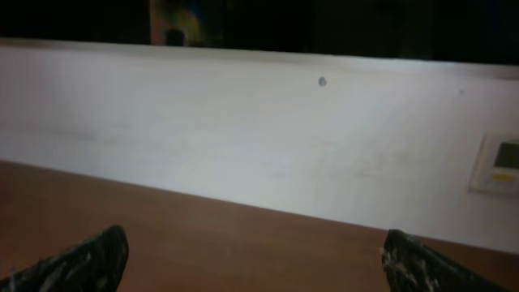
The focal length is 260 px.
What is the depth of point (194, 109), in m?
0.678
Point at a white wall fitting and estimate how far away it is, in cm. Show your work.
Location: (499, 163)
Edge pixels: (493, 194), (497, 134)
Span in the image = √((497 − 493)² + (194 − 134)²) = 60 px
True span ≈ 13.0 cm
Distance = focal length × true span ÷ span in the image = 260 × 13.0 ÷ 60 = 56.3 cm
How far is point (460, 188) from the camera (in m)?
0.577
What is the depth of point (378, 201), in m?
0.626
